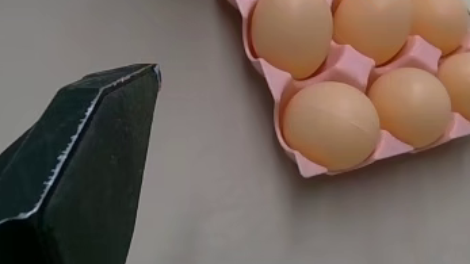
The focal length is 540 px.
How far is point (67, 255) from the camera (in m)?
0.061
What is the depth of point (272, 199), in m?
0.230
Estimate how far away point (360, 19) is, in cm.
26.8
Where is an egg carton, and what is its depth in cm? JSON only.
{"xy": [346, 65], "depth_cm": 25.3}
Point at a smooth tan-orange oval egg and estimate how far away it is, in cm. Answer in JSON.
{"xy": [331, 126], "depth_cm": 22.0}
